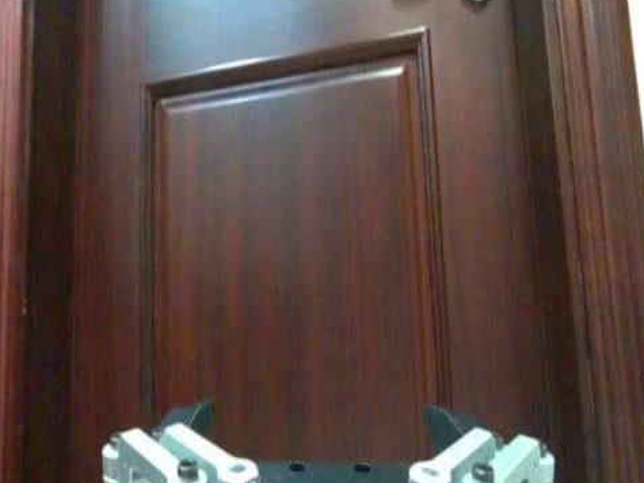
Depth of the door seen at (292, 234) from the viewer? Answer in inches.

25.7 in.

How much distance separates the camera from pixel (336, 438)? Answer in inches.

24.1 in.

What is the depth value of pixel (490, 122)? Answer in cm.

62.8 cm.

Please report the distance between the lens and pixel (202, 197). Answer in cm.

68.1 cm.

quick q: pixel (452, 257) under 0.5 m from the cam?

No.

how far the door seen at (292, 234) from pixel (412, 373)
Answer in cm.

22.5 cm.

